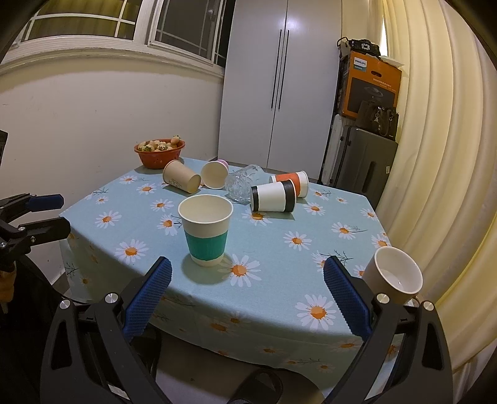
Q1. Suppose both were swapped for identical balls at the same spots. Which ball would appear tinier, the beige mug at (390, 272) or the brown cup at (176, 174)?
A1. the brown cup

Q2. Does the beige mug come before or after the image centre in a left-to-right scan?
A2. after

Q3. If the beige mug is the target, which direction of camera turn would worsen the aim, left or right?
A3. left

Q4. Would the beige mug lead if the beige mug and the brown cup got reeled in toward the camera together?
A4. yes

